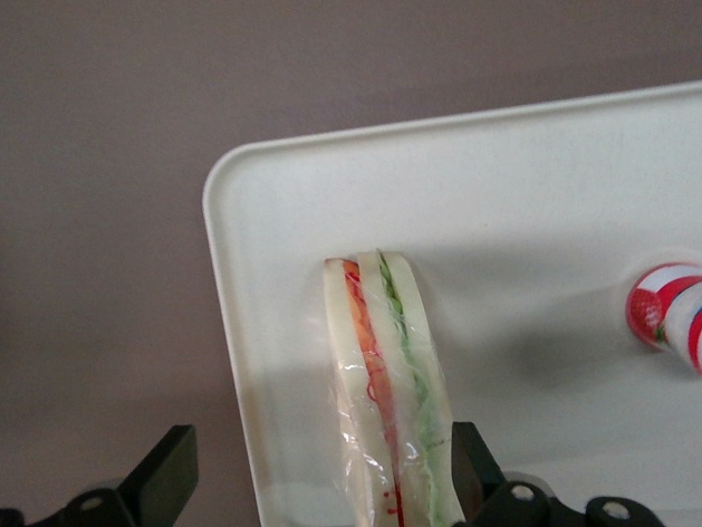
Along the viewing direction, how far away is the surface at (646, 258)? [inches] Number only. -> 9.2
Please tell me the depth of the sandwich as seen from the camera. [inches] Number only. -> 7.5
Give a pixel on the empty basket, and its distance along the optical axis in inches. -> Empty basket not found
